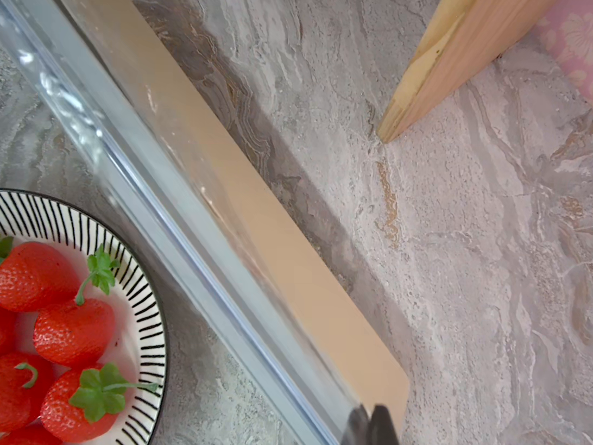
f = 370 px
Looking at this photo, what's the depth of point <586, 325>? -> approx. 28.1 cm
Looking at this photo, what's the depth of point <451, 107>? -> approx. 31.7 cm
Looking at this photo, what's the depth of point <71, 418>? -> approx. 22.7 cm
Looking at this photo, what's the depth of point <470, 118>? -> approx. 31.5 cm
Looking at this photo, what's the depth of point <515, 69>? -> approx. 32.7 cm
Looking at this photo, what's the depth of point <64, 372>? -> approx. 25.4 cm
